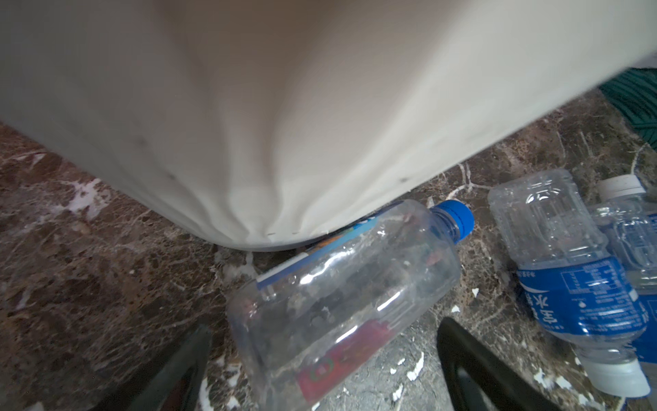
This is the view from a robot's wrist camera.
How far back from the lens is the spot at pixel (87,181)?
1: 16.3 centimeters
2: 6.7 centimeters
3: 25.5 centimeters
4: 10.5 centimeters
1
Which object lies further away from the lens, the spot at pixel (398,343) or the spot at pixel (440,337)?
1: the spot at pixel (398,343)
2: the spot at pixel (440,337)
1
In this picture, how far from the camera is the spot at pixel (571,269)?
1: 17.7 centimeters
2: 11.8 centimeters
1
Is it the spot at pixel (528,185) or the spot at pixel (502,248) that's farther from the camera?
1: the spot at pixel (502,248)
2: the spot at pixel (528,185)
1
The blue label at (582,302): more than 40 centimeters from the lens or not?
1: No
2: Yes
1
